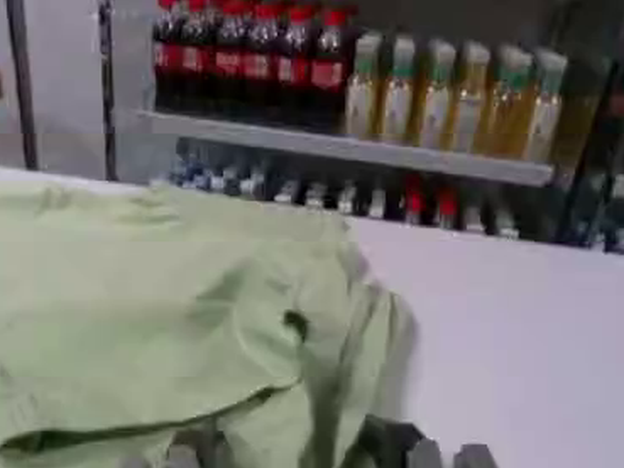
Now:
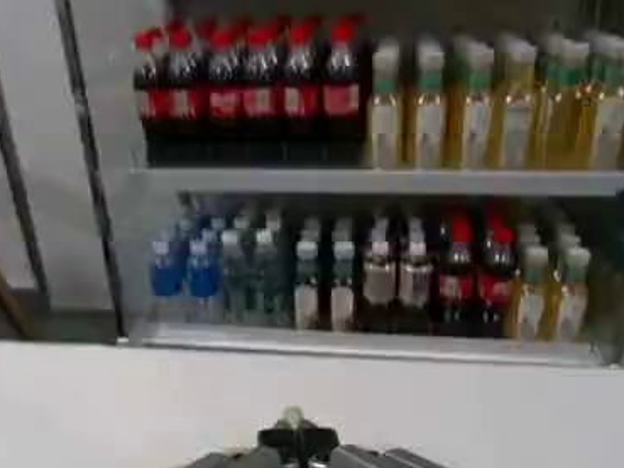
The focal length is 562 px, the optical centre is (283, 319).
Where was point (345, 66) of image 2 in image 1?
[333, 46]
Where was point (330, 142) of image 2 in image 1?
[313, 110]
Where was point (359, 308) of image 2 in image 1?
hidden
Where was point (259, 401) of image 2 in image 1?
[219, 216]
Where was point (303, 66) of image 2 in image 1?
[297, 41]
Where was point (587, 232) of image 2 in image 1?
[521, 219]
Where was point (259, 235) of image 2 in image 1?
[244, 184]
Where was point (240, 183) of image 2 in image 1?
[232, 134]
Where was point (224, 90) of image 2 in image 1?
[228, 52]
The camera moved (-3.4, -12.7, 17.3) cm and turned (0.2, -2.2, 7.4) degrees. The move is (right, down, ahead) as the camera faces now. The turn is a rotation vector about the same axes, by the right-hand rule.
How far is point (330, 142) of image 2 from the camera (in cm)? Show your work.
Same point in image 1: (313, 110)
Lens distortion: small
Corrected for the turn = (313, 110) rotated by (-0.2, 2.2, -7.4) degrees = (307, 108)
Parallax in y = 108 - 142 = -34 px
Pixels from centre = 108 - 319 = -211 px
Depth = (focal length × move down - pixels from centre × move ahead) / parallax = (562 × (-12.7) - (-211) × 17.3) / (-34) = (-7137.4 - (-3650.3)) / (-34) = -3487.1 / (-34) = 102.6 cm
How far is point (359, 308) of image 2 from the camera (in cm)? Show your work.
Same point in image 1: hidden, so can't triangulate
Estimated depth ≈ 114.7 cm
